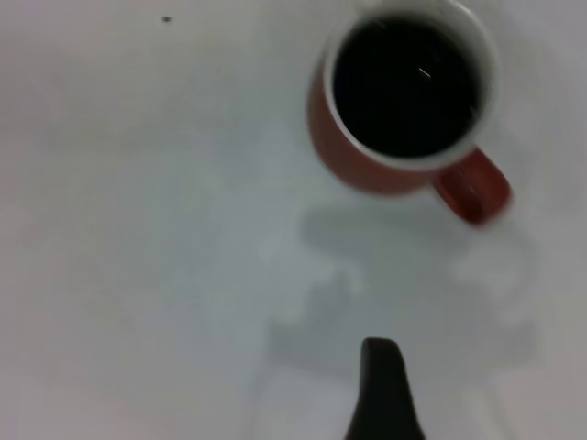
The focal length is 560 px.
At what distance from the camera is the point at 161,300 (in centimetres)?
35.1

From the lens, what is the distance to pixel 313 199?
0.36 m

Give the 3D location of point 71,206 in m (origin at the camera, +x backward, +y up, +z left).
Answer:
(-0.353, 0.011, 0.137)

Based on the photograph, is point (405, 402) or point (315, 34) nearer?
point (405, 402)

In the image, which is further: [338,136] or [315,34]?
[315,34]

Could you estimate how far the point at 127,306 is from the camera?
0.35 metres

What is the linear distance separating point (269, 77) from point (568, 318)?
9.75 inches

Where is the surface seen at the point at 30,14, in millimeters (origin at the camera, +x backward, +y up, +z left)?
(-360, 135, 165)

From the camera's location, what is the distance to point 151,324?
1.147 feet

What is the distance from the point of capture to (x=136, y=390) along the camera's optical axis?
346mm

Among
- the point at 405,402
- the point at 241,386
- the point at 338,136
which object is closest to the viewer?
the point at 405,402

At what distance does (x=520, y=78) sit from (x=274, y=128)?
0.17 metres

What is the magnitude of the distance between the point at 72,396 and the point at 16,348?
45mm

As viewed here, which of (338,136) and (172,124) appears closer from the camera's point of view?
(338,136)

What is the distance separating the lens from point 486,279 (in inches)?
14.21

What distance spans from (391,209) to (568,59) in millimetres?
156

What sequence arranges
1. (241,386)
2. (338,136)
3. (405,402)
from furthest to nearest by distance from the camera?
(241,386), (338,136), (405,402)

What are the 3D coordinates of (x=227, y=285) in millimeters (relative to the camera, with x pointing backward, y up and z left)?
(-354, -39, 38)

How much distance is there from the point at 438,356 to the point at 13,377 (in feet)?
0.86

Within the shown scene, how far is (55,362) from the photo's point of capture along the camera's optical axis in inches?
13.60

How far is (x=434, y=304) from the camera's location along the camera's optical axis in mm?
358

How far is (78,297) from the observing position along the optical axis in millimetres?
349

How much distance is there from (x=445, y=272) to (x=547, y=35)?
0.17 m
